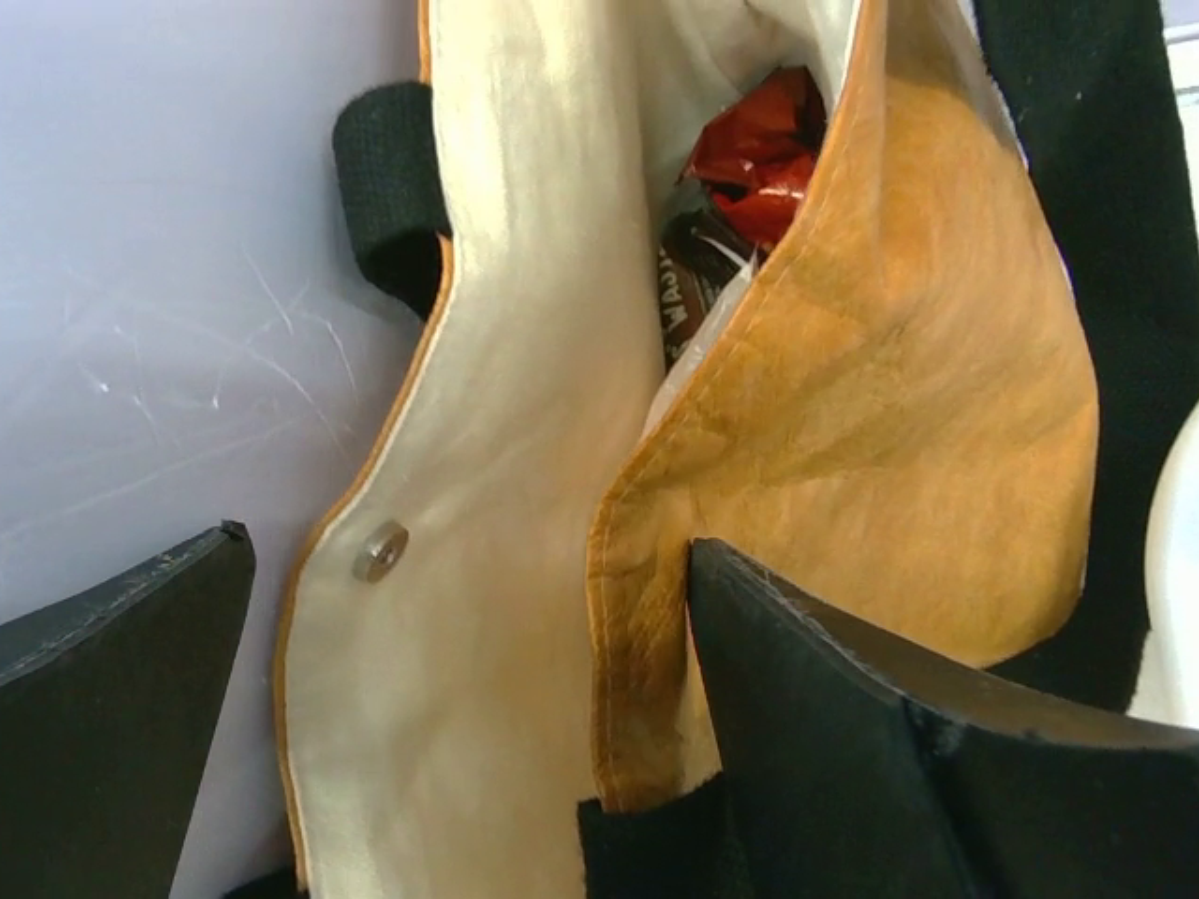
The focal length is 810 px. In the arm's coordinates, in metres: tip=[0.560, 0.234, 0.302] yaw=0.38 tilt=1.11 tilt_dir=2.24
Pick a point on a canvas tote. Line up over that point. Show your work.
Canvas tote: at (902, 431)
Going straight down, the gripper lands at: (536, 556)
Error right in the picture ≈ 0.069 m
Error up in the picture ≈ 0.027 m
Picture right, in the arm's axes = (cos(yaw), sin(yaw)) = (cos(0.38), sin(0.38)) = (0.929, 0.371)
Picture up, in the arm's axes = (-sin(yaw), cos(yaw)) = (-0.371, 0.929)
Move = error right · picture right + error up · picture up = 0.069 · (0.929, 0.371) + 0.027 · (-0.371, 0.929) = (0.054, 0.051) m
Goal = tip + move = (0.560, 0.234) + (0.054, 0.051) = (0.614, 0.285) m
Distance to move = √(0.054² + 0.051²) = 0.074 m
Lined up to begin with (within 0.02 m)? 0.074 ≥ 0.02, so no
